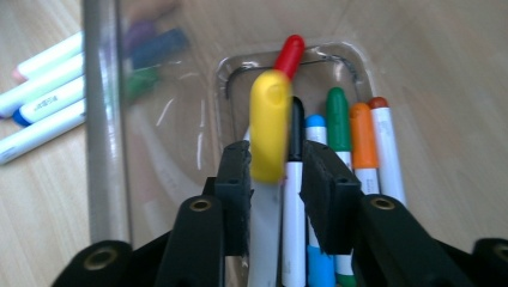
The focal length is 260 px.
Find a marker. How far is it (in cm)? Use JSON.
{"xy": [391, 173], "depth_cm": 17.5}
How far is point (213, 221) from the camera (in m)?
0.063
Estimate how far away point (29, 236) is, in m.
0.184
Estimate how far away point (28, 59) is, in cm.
20.5
